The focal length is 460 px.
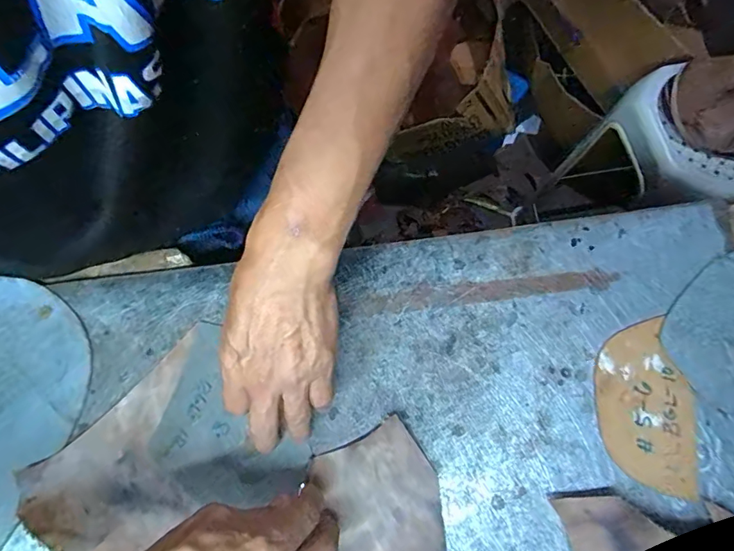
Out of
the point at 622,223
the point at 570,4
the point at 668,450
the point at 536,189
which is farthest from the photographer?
the point at 536,189

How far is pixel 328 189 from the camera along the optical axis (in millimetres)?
262

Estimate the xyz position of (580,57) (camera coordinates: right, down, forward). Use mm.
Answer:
(547, -556, 1149)

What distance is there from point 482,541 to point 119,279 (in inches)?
14.09

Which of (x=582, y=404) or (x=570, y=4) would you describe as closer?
(x=582, y=404)

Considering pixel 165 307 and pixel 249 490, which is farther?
pixel 165 307

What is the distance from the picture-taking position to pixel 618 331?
0.36 metres

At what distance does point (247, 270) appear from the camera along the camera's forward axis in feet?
0.91

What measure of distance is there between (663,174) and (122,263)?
2.601 ft

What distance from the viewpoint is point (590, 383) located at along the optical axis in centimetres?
35.5

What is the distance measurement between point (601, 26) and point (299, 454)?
1170 millimetres

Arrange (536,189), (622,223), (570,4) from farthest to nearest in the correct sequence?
(536,189) > (570,4) > (622,223)

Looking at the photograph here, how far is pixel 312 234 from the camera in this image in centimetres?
26.6

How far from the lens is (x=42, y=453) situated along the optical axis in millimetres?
366

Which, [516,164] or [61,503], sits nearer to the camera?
[61,503]

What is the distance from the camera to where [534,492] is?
33.7 cm

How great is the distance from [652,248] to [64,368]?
0.50m

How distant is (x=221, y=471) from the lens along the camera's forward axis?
35.6 centimetres

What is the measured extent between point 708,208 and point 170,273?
462 millimetres

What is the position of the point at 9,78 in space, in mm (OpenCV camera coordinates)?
(-148, -82, 194)

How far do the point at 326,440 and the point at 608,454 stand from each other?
0.21m

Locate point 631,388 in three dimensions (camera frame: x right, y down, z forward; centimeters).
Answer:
(20.7, 8.8, 35.1)

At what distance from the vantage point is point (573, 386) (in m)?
0.35
